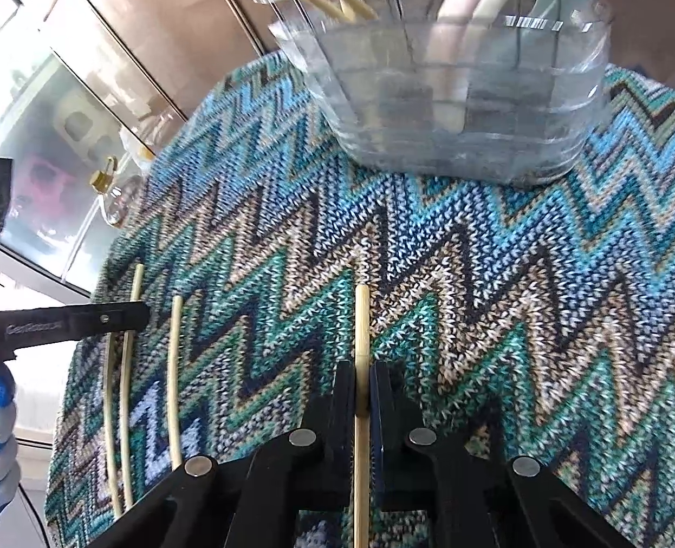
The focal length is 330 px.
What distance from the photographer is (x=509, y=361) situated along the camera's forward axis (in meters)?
0.118

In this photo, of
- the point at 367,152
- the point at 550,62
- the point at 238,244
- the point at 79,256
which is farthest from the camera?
the point at 79,256

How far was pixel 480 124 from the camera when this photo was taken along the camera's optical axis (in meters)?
0.119

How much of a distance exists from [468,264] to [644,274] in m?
0.090

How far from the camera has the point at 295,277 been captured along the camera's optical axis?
0.169m

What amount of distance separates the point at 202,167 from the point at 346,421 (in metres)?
0.225

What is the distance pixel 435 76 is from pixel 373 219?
79mm

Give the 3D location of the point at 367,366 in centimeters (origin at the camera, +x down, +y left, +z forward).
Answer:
(3.4, -1.1, 11.9)

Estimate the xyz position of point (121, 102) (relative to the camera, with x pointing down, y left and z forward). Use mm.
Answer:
(-365, 465, 530)

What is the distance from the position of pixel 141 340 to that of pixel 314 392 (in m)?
0.134

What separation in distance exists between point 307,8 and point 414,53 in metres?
0.042

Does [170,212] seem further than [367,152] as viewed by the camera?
Yes

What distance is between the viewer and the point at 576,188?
0.438ft

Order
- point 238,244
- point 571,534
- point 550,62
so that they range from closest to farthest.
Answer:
point 571,534 → point 550,62 → point 238,244

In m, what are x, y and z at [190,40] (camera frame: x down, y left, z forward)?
(-0.303, 0.197, 0.326)

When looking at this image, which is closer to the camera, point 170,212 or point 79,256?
point 170,212

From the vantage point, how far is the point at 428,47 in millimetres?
95

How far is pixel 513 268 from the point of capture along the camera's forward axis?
0.431 feet

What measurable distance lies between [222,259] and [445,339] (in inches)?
5.27

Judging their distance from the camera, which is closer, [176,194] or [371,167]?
[371,167]

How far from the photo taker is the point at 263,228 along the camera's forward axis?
0.190 m

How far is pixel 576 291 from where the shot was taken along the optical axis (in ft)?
0.383

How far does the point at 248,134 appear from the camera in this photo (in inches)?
9.31
